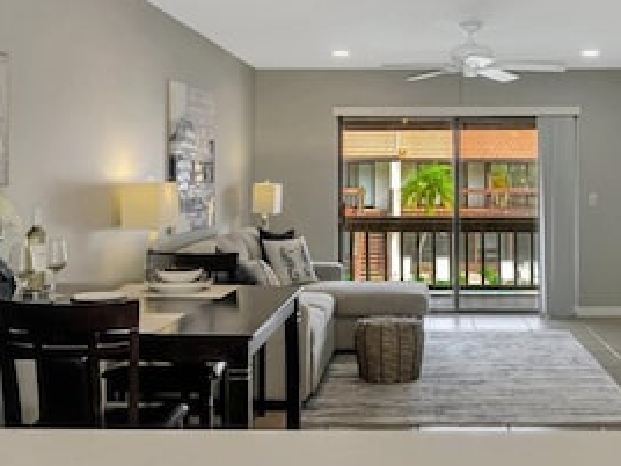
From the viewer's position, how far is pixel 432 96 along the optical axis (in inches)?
333

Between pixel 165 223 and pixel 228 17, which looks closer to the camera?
pixel 165 223

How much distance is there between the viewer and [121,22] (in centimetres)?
485

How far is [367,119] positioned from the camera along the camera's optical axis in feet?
28.5

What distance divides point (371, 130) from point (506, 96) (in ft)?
4.65

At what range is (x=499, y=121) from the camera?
27.7ft

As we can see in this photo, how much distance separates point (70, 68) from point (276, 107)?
451cm

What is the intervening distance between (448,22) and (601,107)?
3.29 metres

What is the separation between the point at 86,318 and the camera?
8.78 ft

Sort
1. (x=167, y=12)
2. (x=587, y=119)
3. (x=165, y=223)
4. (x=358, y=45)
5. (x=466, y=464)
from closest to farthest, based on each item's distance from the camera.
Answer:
(x=466, y=464) < (x=165, y=223) < (x=167, y=12) < (x=358, y=45) < (x=587, y=119)

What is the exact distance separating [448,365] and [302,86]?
3.58m

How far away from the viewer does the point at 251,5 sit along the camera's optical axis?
17.3 feet

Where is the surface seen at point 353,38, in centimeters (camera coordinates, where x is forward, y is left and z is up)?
(644, -33, 150)

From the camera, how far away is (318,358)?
18.4 ft

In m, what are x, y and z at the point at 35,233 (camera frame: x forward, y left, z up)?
(3.28, 1.00, 0.01)

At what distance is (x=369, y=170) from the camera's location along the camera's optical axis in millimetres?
8742

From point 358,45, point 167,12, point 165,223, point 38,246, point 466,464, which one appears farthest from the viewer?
point 358,45

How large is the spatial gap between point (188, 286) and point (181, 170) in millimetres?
1977

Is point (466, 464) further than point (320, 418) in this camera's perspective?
No

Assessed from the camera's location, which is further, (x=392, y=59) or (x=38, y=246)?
(x=392, y=59)

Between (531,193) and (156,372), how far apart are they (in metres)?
5.78

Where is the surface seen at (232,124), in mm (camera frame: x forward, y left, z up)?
(7652, 676, 979)

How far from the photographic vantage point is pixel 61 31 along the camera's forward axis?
413 centimetres
